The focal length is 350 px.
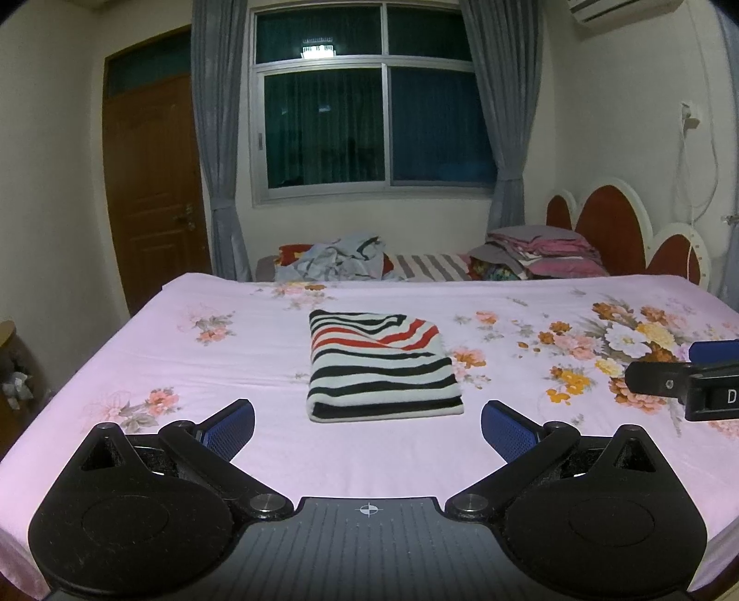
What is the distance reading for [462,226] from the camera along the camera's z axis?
227.5cm

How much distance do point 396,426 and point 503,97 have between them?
230.5cm

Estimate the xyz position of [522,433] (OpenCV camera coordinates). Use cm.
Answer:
(4.7, 3.5, 9.8)

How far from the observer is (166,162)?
75.20 inches

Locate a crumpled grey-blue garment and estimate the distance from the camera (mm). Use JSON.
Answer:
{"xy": [341, 259], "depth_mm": 1775}

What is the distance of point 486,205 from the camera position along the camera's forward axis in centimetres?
223.5

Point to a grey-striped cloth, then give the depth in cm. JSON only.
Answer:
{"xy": [432, 267], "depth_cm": 205.0}

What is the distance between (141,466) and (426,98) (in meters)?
2.476

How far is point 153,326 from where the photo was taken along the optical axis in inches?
26.64

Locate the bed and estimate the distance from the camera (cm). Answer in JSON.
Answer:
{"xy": [231, 364], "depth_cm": 57.9}

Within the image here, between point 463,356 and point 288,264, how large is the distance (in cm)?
139.1

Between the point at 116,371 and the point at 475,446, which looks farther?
the point at 116,371

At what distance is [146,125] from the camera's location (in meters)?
1.778

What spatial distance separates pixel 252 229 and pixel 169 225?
2.101 ft

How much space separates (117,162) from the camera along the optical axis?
72.92 inches

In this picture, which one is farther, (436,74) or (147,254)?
(147,254)

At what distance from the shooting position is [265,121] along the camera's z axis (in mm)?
1962

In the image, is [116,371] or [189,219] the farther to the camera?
[189,219]

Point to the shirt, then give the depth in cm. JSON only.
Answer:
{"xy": [380, 364], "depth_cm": 51.6}

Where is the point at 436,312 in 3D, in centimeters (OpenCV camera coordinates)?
(14.7, -1.7, 78.2)

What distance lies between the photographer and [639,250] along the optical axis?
1330 millimetres
